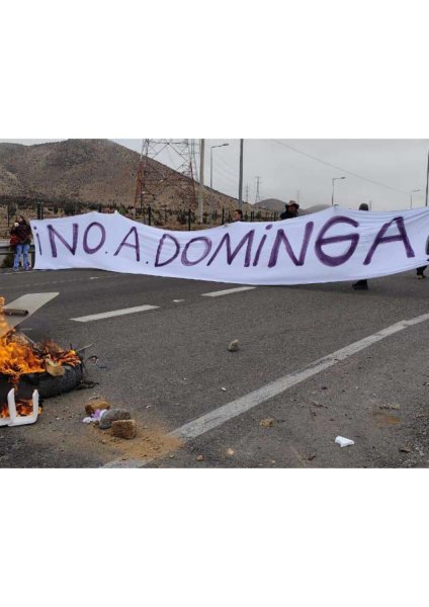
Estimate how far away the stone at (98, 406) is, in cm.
431.2
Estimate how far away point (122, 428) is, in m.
3.889
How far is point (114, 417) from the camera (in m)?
4.027
